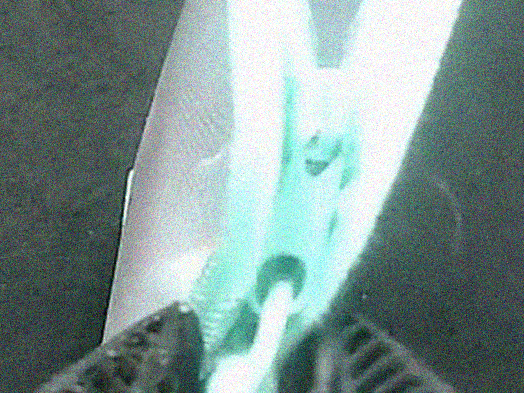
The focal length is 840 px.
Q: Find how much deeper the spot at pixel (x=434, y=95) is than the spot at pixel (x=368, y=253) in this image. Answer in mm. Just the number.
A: 55
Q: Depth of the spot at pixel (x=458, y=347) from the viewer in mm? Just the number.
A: 332
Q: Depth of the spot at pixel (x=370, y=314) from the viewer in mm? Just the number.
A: 326
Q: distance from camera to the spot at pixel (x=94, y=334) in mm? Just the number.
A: 288
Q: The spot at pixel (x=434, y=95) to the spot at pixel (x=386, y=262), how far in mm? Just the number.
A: 97
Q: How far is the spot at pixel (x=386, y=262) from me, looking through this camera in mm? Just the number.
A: 340
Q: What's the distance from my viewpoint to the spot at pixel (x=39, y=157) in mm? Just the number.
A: 312
